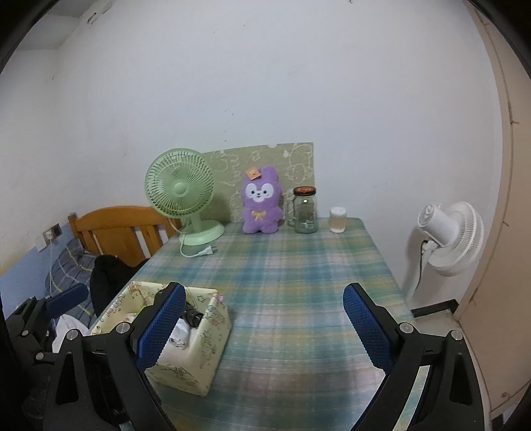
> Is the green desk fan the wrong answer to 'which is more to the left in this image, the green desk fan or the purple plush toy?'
No
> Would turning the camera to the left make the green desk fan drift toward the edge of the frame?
No
